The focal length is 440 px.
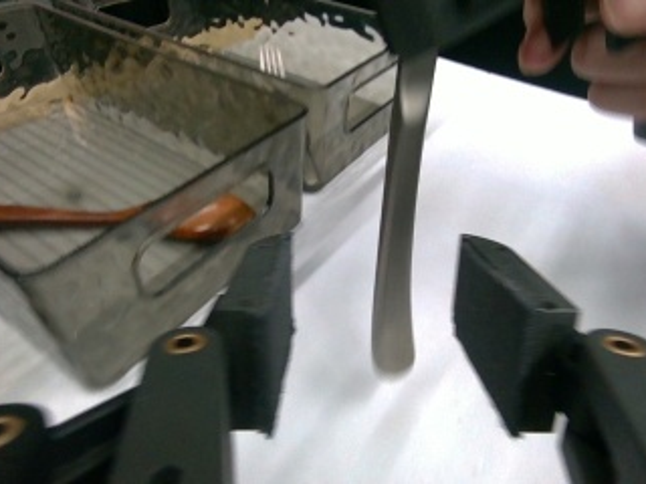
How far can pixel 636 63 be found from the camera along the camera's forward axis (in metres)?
0.15

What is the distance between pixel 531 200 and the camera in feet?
1.02

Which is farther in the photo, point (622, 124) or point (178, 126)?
point (622, 124)

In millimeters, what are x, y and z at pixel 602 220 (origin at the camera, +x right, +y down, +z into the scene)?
(197, -15, 300)

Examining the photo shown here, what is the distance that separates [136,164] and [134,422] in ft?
0.96

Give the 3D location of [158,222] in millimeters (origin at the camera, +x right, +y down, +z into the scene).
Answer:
(-64, -7, 173)

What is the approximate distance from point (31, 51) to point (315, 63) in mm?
231

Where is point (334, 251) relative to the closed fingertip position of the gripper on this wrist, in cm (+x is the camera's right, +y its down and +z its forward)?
(-0.6, -0.2, 15.1)

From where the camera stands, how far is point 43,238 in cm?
25.9

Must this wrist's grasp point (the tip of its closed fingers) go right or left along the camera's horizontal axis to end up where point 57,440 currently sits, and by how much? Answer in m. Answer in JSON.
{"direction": "left", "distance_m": 0.048}

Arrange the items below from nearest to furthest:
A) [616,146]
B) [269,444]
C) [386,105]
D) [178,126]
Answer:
[269,444] → [178,126] → [386,105] → [616,146]

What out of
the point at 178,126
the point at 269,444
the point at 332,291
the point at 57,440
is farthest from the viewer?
the point at 178,126

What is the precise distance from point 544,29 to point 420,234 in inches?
5.80

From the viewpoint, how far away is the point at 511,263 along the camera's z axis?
8.5 cm

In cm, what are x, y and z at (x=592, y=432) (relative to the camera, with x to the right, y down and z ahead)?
(4.0, 2.8, 6.3)

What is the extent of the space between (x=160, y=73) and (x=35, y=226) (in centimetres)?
12.3

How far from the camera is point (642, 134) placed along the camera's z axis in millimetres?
178

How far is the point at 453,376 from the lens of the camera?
0.687 ft

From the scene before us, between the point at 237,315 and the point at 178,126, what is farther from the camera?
the point at 178,126

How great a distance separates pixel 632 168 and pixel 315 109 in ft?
0.91

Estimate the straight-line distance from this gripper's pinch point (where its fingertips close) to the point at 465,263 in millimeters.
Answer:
27

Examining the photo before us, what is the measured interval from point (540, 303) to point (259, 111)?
21.6 centimetres

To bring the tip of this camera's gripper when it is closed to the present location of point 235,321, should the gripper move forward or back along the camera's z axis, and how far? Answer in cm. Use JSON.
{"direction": "back", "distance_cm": 4.0}

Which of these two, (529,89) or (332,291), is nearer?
(332,291)

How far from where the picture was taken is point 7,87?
337 mm

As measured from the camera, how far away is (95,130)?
343 millimetres

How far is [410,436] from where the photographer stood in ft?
0.62
